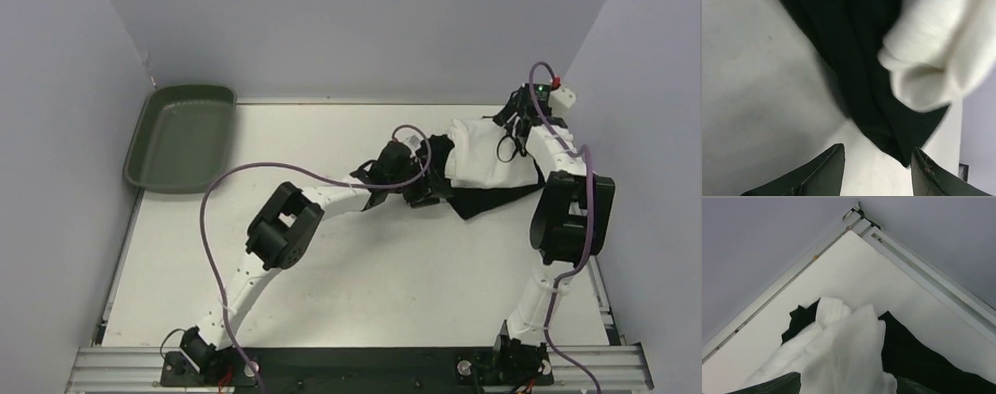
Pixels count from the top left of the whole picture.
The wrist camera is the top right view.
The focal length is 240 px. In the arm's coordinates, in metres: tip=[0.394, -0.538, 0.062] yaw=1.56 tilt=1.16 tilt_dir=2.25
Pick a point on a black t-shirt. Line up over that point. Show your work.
Black t-shirt: pixel (867, 55)
Spot straight below the gripper: (836, 141)
Gap right in the image ≈ -0.009 m (measured in the arm's xy plane; from this camera angle, the point appears right of the landing spot)
Gap up in the image ≈ 0.057 m
Image right, in the arm's axes = (cos(yaw), sin(yaw)) = (cos(1.56), sin(1.56)) = (0.011, 1.000)
Image up, in the arm's axes = (-sin(yaw), cos(yaw)) = (-1.000, 0.011)
Move = gap right × image right + gap up × image up = -0.009 × (0.011, 1.000) + 0.057 × (-1.000, 0.011) = (-0.057, -0.008) m
Target = tip + move = (0.394, -0.538) + (-0.057, -0.008) = (0.337, -0.546) m
Distance to move = √((-0.057)² + (-0.008)²) = 0.058 m
Lined up before the move (within 0.02 m)? 0.058 ≥ 0.02, so no
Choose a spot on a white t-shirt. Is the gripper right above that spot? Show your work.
White t-shirt: pixel (959, 42)
Spot straight below the gripper: (836, 141)
Gap right in the image ≈ 0.002 m
Gap up in the image ≈ 0.063 m
Image right, in the arm's axes = (cos(yaw), sin(yaw)) = (cos(1.56), sin(1.56)) = (0.011, 1.000)
Image up, in the arm's axes = (-sin(yaw), cos(yaw)) = (-1.000, 0.011)
Move = gap right × image right + gap up × image up = 0.002 × (0.011, 1.000) + 0.063 × (-1.000, 0.011) = (-0.063, 0.003) m
Target = tip + move = (0.394, -0.538) + (-0.063, 0.003) = (0.331, -0.535) m
Distance to move = √((-0.063)² + 0.003²) = 0.063 m
Lined up (within 0.02 m)? 0.063 ≥ 0.02, so no
